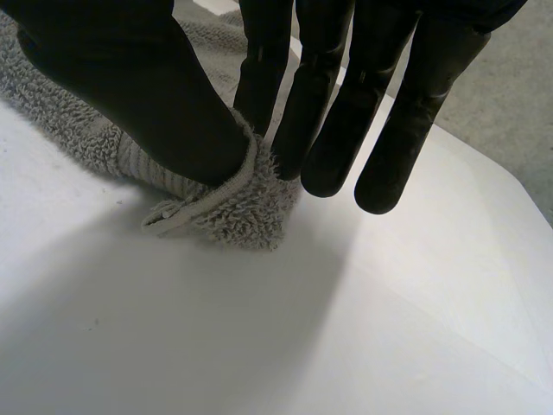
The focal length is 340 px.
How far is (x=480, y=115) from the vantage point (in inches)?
23.69

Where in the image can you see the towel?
[233,217]

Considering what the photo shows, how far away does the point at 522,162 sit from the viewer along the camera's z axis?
61.2 cm

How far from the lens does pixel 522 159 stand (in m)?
0.609

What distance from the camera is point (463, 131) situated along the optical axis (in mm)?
623

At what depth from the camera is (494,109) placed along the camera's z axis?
59.1cm

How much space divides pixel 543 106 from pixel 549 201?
0.179 metres

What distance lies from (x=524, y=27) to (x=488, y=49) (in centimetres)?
5.2

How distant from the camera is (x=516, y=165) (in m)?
0.616

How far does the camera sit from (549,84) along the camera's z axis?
549mm

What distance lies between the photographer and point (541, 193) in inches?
24.44

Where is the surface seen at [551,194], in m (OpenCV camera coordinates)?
(0.507, -0.018, 0.614)

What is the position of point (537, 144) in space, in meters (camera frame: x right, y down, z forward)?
(0.462, -0.105, 0.591)
